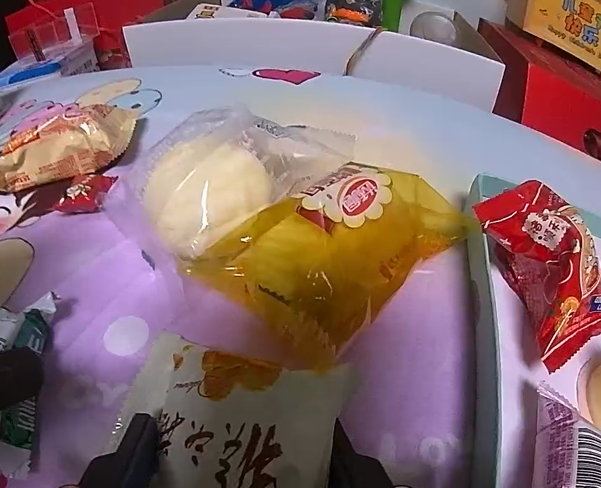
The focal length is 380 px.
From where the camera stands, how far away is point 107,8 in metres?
0.435

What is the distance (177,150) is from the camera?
0.508 feet

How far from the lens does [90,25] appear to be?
0.448 metres

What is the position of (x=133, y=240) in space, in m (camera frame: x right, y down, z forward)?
(-0.080, -0.004, 0.172)

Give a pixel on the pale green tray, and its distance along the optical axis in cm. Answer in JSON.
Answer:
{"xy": [482, 282], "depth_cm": 14.5}

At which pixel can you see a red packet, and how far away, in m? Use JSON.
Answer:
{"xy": [547, 270], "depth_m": 0.143}

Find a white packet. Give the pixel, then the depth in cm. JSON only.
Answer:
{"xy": [243, 449], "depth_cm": 8.9}

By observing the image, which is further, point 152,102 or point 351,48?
point 351,48

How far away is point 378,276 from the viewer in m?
0.126

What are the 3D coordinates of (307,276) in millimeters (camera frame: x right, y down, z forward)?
(2, 10, 118)

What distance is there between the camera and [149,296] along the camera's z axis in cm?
15.1

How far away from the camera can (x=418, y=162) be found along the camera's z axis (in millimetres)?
232

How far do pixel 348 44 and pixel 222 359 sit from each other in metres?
0.336

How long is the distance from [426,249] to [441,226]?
12 mm

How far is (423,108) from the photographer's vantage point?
0.293 m

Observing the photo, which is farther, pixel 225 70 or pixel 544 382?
pixel 225 70

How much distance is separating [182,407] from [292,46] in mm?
354

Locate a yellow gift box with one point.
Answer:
(575, 25)

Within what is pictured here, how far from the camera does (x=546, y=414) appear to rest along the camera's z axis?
0.362 feet

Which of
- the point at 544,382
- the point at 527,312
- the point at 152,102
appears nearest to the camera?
the point at 544,382

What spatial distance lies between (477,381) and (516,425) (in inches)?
1.00

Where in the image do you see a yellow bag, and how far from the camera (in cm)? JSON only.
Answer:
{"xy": [324, 257], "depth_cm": 12.0}
